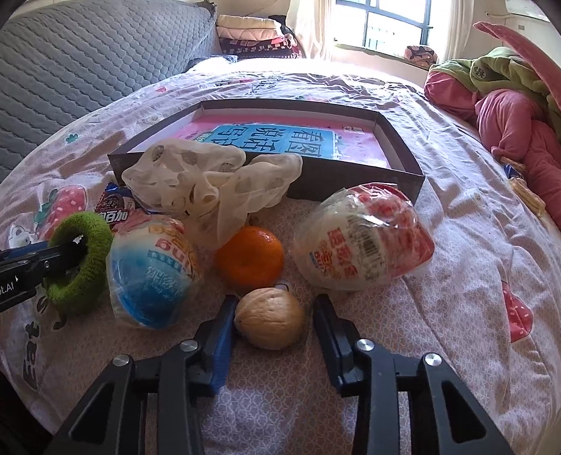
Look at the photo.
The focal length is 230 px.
Q1. I'd like the distance from the camera to point x=171, y=65. Answer in a sentence.
A1. The range from the camera to point x=171, y=65 is 92.2 cm.

Q2. Guess how far point x=116, y=180 is from the lens. Answer in a sentence.
A2. In camera coordinates, point x=116, y=180 has a depth of 21.2 cm.

Q3. Which of point x=370, y=225 and point x=310, y=98 is at the greater distance from the camera? Answer in a sentence.
A3. Of the two, point x=370, y=225 and point x=310, y=98, the farther is point x=310, y=98.

